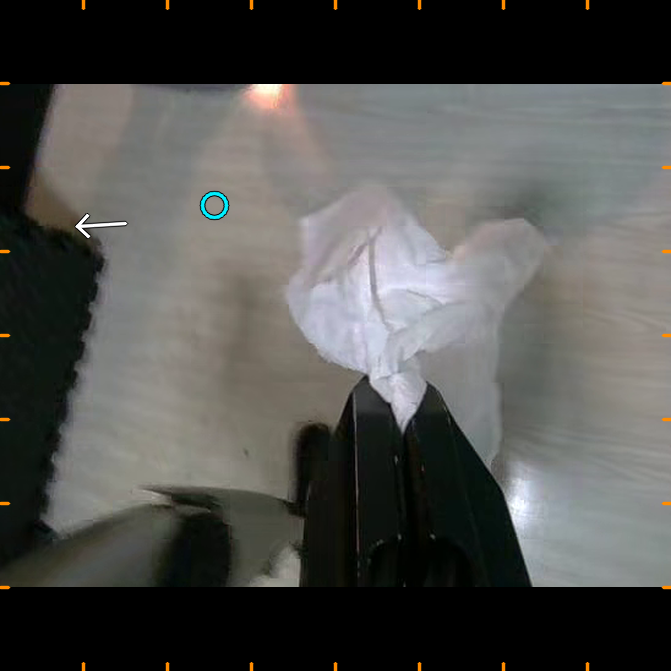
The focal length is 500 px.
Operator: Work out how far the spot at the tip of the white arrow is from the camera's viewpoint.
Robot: Maybe 889 mm.
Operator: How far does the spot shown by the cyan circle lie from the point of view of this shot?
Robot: Approximately 815 mm.
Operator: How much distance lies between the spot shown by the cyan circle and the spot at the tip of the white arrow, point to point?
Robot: Straight line: 273 mm.
